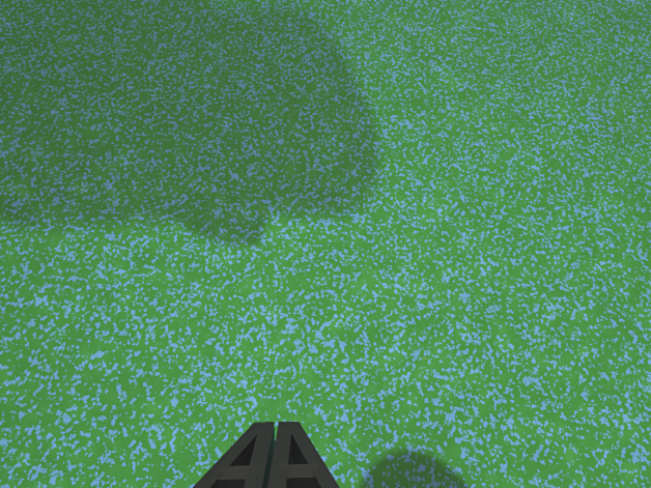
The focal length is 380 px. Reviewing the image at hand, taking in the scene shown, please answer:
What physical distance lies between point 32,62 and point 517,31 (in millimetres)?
307

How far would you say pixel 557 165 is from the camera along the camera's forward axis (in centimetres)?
21.3

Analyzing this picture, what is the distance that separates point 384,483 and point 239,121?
18.7 centimetres

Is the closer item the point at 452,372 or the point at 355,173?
the point at 452,372

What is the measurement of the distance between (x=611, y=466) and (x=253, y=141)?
21.6 cm

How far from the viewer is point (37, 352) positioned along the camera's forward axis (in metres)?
0.156

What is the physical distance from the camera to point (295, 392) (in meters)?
0.155

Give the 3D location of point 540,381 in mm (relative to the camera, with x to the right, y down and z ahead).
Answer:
(91, 58, 162)

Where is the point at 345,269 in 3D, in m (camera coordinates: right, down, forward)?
(0.010, 0.012, 0.179)

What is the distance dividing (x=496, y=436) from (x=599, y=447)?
4.2 cm

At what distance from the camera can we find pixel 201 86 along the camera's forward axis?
0.224 metres

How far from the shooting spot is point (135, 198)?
18.9 centimetres

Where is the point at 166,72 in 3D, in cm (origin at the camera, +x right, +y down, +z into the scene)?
(-9.5, -10.2, 22.7)

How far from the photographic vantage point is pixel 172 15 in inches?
9.81

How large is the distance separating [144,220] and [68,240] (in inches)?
1.36

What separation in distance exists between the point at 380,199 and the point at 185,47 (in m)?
0.158

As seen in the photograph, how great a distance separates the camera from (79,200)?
18.7cm

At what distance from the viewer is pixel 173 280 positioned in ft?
0.566

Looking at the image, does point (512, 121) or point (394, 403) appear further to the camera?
point (512, 121)

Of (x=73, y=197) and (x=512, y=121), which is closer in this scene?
(x=73, y=197)

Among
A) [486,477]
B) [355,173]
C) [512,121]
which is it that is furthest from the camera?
[512,121]

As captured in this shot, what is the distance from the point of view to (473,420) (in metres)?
0.154

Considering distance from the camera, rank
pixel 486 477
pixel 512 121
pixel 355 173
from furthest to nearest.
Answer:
pixel 512 121 > pixel 355 173 > pixel 486 477
